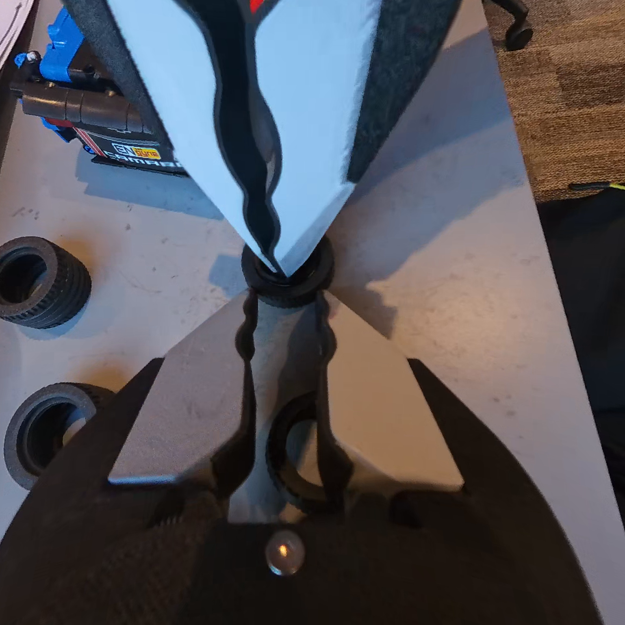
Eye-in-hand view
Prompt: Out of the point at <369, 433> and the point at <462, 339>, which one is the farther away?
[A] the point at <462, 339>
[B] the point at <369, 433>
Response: A

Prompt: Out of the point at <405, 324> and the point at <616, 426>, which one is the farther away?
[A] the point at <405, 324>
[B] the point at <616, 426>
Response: B

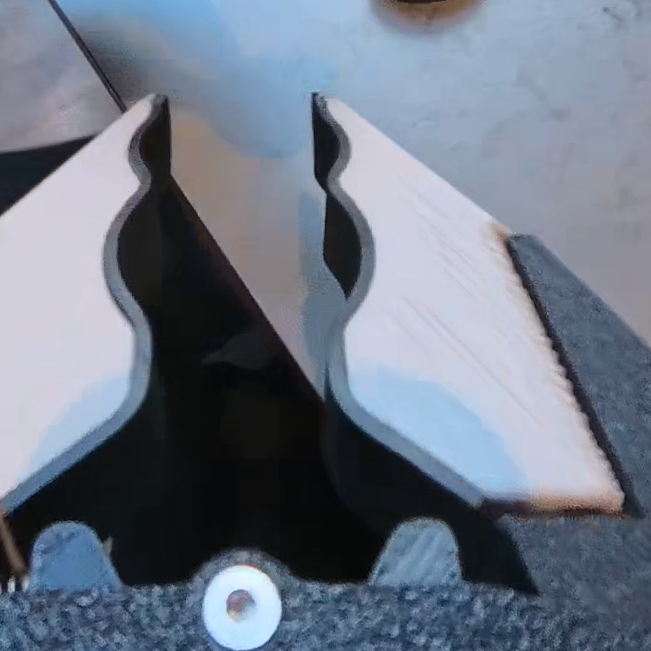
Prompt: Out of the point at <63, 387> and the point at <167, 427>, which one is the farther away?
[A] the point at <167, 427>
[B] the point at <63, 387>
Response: A

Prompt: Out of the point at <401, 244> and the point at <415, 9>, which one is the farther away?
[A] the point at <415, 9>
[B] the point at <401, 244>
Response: A

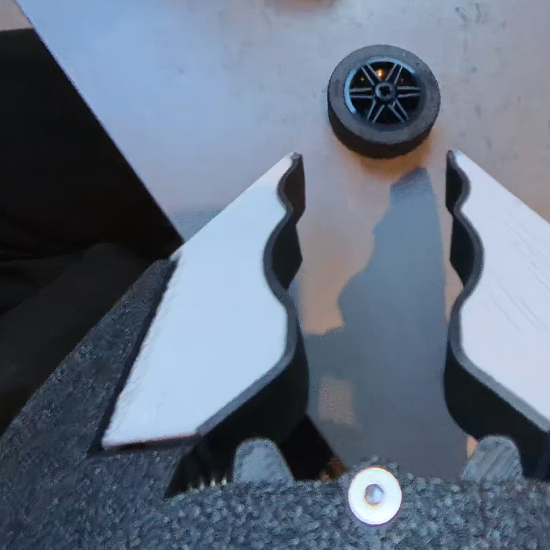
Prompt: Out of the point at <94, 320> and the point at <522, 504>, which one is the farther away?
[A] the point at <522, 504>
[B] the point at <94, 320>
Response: B

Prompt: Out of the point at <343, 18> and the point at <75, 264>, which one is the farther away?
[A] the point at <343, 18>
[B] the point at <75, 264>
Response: B

